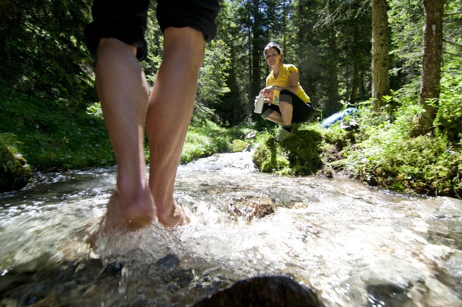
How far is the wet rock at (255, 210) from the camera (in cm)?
155.9
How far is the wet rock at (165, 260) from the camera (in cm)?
87.0
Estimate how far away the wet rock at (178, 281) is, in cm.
78.1
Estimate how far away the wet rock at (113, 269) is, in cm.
80.7
